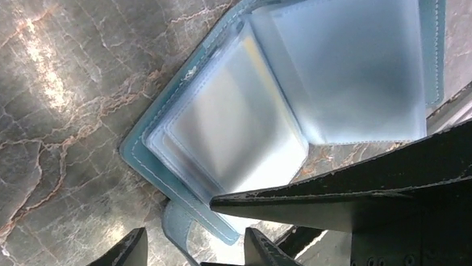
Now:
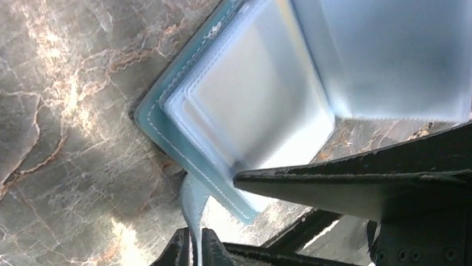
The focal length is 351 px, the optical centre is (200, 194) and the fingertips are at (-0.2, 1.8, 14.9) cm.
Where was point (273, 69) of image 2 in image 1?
[244, 102]
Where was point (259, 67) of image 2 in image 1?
[231, 101]
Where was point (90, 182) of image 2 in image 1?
[88, 212]
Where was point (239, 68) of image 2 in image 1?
[212, 103]
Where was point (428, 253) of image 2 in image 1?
[392, 261]
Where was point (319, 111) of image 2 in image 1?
[290, 137]
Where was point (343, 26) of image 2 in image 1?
[305, 59]
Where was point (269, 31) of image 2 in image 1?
[240, 70]
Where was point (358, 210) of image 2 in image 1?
[330, 225]
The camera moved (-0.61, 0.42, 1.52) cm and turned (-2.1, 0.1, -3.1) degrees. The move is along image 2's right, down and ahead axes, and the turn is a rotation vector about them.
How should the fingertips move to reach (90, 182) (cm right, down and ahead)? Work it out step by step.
Same point in image 1: (88, 212)
Lens distortion: small
Without the rotation = (88, 212) rotated by (2.1, -0.1, 3.1) degrees = (87, 193)
Disparity in y = 193 - 182 = 11 px
Pixels from centre = 193 - 194 = -1 px
Depth = (focal length × move down - pixels from centre × move ahead) / disparity = (351 × 0.42 - (-1) × 1.52) / 11 = (147.42 - (-1.52)) / 11 = 148.94 / 11 = 13.5 cm
Right of the camera = (x - centre x) × depth / focal length = (90 - 200) × 13.5 / 351 = -4.2 cm
Down from the camera = (y - centre y) × depth / focal length = (182 - 194) × 13.5 / 351 = -0.5 cm
From the fingertips = (right, down, depth) - fingertips = (-4.2, -0.5, 13.5) - (-0.2, 1.8, 14.9) = (-4.0, -2.3, -1.4) cm
Between the fingers? no
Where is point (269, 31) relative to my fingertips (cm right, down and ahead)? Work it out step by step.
Same point in image 1: (240, 70)
Lens distortion: small
Without the rotation = (240, 70) rotated by (2.1, -0.1, 3.1) degrees = (247, 58)
Disparity in y = 58 - 31 = 27 px
Pixels from centre = 58 - 194 = -136 px
Depth = (focal length × move down - pixels from centre × move ahead) / disparity = (351 × 0.42 - (-136) × 1.52) / 27 = (147.42 - (-206.72)) / 27 = 354.14 / 27 = 13.1 cm
Right of the camera = (x - centre x) × depth / focal length = (269 - 200) × 13.1 / 351 = 2.6 cm
Down from the camera = (y - centre y) × depth / focal length = (31 - 194) × 13.1 / 351 = -6.1 cm
From the fingertips = (right, down, depth) - fingertips = (2.6, -6.1, 13.1) - (-0.2, 1.8, 14.9) = (2.8, -7.9, -1.8) cm
Between the fingers? no
